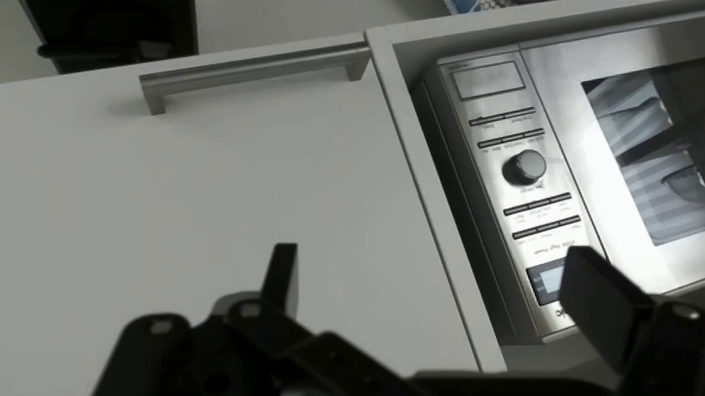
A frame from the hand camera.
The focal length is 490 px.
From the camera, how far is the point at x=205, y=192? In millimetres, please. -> Close to 386 mm.
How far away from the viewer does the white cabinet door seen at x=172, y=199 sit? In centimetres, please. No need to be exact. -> I'd estimate 38 cm.
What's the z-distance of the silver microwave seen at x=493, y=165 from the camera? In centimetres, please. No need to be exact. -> 43 cm from the camera.
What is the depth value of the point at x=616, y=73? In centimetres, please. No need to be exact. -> About 49 cm from the camera.
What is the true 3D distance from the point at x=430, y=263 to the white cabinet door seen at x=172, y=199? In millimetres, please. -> 211 mm or so.
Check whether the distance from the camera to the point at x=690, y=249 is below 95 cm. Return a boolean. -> True
